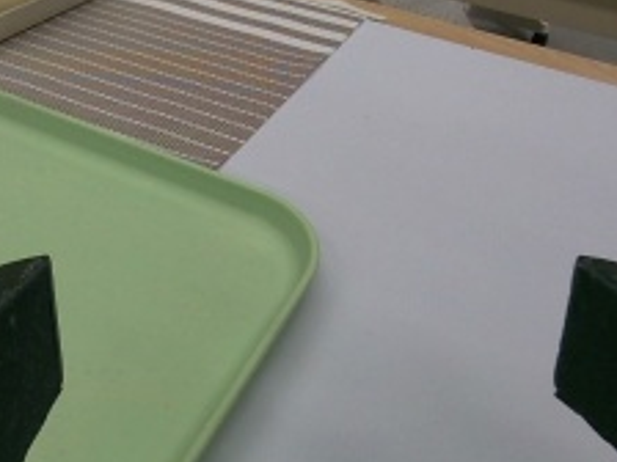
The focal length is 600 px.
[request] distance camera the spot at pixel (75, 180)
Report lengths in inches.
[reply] The depth is 9.2 in.
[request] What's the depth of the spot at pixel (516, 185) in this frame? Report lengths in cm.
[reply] That's 28.3 cm.
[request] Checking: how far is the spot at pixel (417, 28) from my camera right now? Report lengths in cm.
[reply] Maybe 46.7 cm.
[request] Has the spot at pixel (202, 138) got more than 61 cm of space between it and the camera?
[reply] no
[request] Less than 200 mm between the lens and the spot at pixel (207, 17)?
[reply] no
